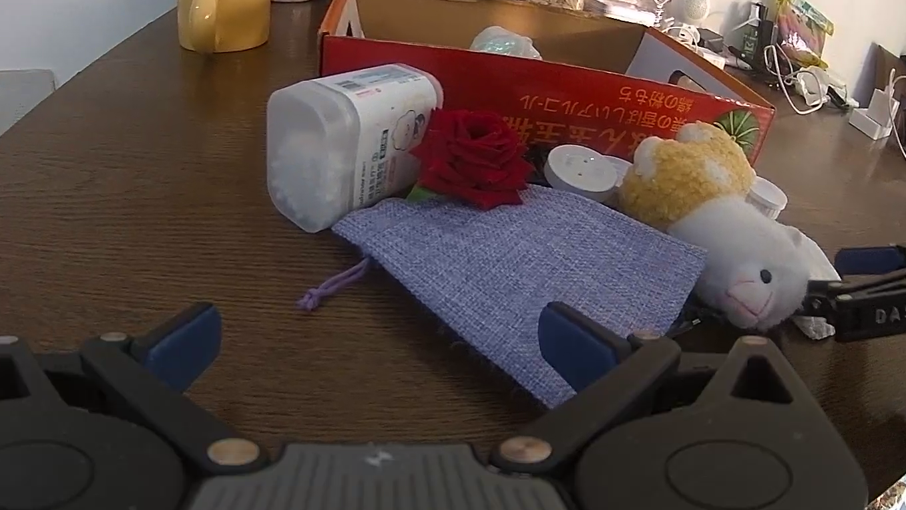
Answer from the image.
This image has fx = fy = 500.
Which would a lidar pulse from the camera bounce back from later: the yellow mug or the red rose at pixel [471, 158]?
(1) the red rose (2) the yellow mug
2
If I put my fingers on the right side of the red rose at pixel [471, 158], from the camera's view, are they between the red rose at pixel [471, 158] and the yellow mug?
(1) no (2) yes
1
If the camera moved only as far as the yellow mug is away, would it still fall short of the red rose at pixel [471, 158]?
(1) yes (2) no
2
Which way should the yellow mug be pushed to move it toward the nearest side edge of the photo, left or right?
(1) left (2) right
1
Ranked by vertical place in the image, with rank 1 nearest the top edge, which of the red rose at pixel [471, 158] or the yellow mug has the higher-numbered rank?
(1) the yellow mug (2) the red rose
2
